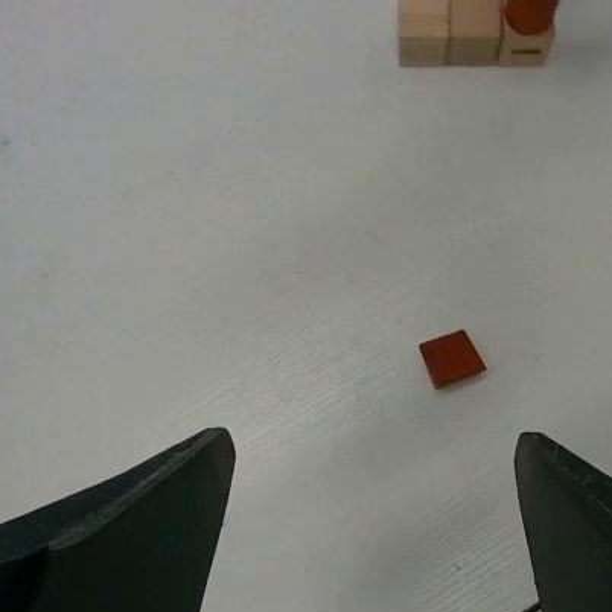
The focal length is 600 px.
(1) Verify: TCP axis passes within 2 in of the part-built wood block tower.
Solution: Yes.
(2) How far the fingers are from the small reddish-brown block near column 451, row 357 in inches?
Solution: 8.0
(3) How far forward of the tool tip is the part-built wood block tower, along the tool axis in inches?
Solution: 11.2
